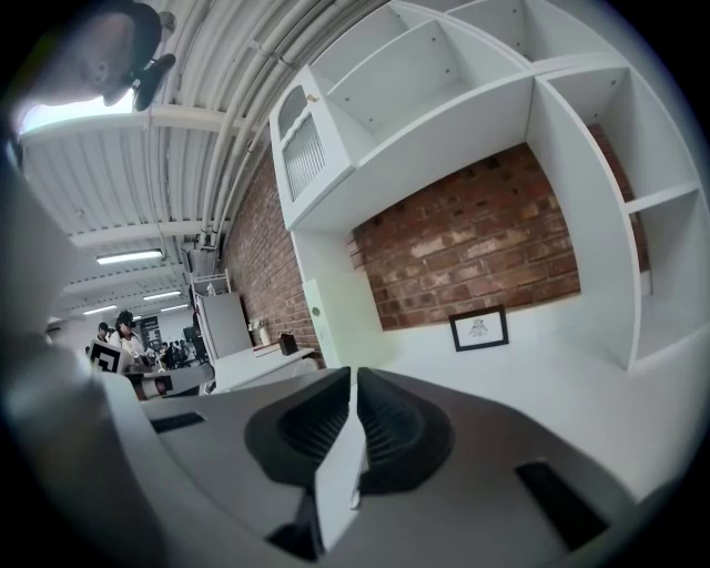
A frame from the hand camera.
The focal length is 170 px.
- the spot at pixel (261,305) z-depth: 1598 mm
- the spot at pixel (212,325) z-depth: 1604 mm
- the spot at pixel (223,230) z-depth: 2514 mm
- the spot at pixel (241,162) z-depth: 1251 mm
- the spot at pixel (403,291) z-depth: 632 mm
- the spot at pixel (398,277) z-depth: 637 mm
